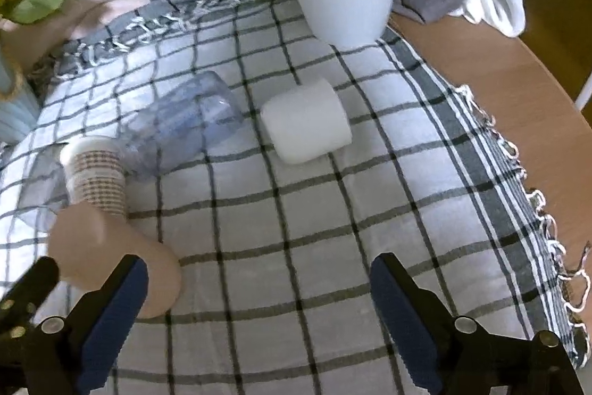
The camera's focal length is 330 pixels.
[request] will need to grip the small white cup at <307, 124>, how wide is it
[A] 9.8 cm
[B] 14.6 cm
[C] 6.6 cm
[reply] [C] 6.6 cm
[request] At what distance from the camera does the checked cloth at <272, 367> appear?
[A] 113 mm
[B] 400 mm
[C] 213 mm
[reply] [C] 213 mm
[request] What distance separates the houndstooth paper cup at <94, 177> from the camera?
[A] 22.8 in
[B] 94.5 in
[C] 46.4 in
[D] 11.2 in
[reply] [D] 11.2 in
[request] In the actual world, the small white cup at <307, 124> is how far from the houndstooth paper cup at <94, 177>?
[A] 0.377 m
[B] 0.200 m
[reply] [B] 0.200 m
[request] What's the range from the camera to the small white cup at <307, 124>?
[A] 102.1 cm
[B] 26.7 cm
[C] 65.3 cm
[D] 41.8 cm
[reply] [B] 26.7 cm
